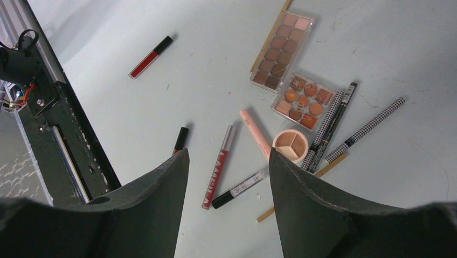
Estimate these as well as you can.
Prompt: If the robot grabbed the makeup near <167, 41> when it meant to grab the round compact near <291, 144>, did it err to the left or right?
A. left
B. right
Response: A

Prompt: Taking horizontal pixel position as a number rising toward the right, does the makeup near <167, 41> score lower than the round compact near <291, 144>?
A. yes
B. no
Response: A

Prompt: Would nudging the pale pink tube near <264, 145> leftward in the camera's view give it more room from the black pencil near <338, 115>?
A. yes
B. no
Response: A

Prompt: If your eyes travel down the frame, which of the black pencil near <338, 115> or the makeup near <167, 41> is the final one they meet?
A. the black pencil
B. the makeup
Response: A

